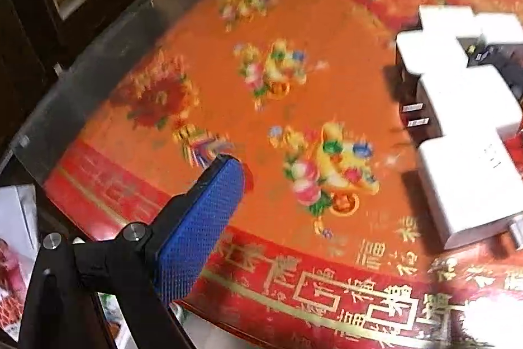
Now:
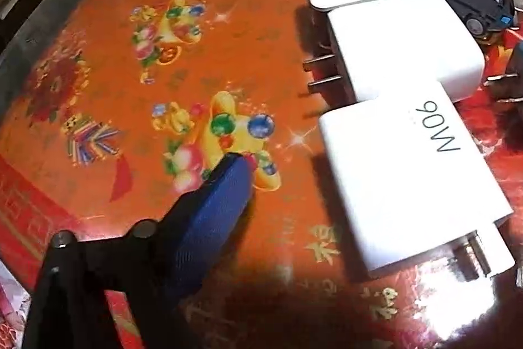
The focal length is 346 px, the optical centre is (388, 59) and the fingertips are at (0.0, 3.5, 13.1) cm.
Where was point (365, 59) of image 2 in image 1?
[448, 110]
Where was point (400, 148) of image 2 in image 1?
[472, 168]
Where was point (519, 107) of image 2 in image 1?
out of view
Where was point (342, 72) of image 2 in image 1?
[431, 117]
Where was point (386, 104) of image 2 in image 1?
[462, 139]
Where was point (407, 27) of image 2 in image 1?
[474, 90]
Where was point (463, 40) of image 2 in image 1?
[510, 102]
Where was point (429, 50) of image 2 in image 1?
[488, 107]
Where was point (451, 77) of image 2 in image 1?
[502, 126]
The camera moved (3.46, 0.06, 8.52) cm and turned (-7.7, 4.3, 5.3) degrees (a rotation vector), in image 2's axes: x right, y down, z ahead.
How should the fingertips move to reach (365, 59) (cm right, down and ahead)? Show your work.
In image 1: (448, 110)
Lens distortion: small
With the camera's turn undone = (448, 110) rotated by (7.7, -4.3, -5.3) degrees = (423, 58)
Disparity in x = 423 - 365 = 58 px
Pixels from centre = 423 - 388 = 35 px
Depth = (focal length * move right - pixels from centre * move ahead) / disparity = (346 * 3.46 - 35 * 8.52) / 58 = (1197.16 - 298.2) / 58 = 898.96 / 58 = 15.5 cm
Right of the camera = (x - centre x) * depth / focal length = (365 - 388) * 15.5 / 346 = -1.0 cm
Down from the camera = (y - centre y) * depth / focal length = (59 - 59) * 15.5 / 346 = 0.0 cm
Offset = (right, down, depth) - fingertips = (-1.0, 0.0, 15.5) - (0.0, 3.5, 13.1) = (-1.0, -3.5, 2.4) cm
Between the fingers? no
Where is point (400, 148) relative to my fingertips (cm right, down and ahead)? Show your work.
In image 1: (472, 168)
Lens distortion: too large to triangulate
Depth by eye ~ 12.3 cm
Right of the camera = (x - centre x) * depth / focal length = (400 - 388) * 12.3 / 346 = 0.4 cm
Down from the camera = (y - centre y) * depth / focal length = (148 - 59) * 12.3 / 346 = 3.2 cm
Offset = (right, down, depth) - fingertips = (0.4, 3.2, 12.3) - (0.0, 3.5, 13.1) = (0.4, -0.3, -0.8) cm
Between the fingers? yes
